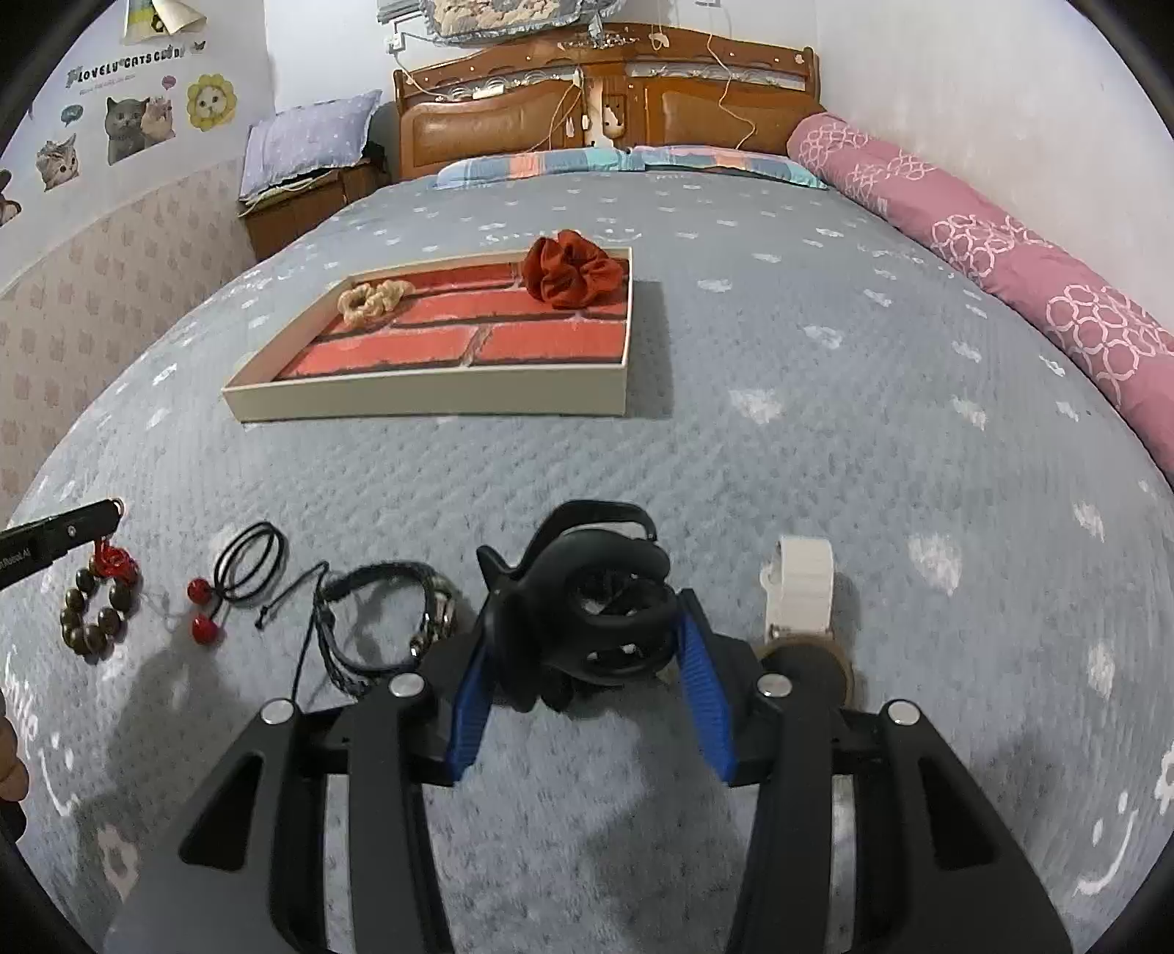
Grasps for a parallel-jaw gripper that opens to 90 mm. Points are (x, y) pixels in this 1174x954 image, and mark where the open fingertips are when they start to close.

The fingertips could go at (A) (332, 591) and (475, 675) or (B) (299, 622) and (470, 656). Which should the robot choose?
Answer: B

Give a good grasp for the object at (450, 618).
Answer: [[358, 723], [398, 551]]

